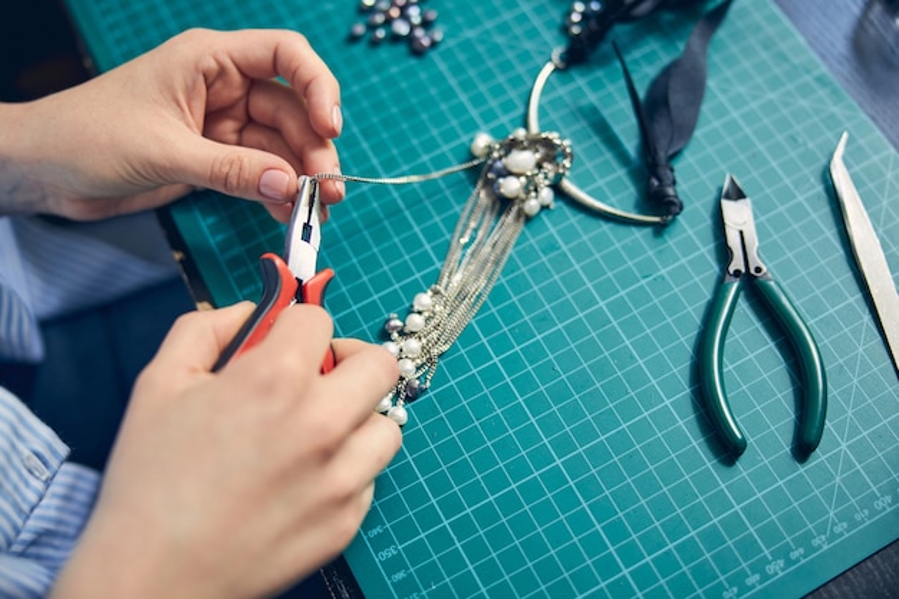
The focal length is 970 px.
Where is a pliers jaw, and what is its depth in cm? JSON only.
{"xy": [303, 231], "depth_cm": 33.7}
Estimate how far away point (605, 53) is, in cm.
42.2
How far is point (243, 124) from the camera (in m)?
0.389
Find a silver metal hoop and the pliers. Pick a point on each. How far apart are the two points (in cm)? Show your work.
Silver metal hoop: pixel (566, 181), depth ≈ 39.3 cm
Pliers: pixel (779, 309), depth ≈ 36.1 cm
Gap in the image plane ≈ 9.1 cm
Depth gap = 39.3 − 36.1 = 3.2 cm
Total distance = √(gap in the image plane² + depth gap²) = √(9.1² + 3.2²) = 9.6 cm
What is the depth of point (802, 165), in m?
0.393
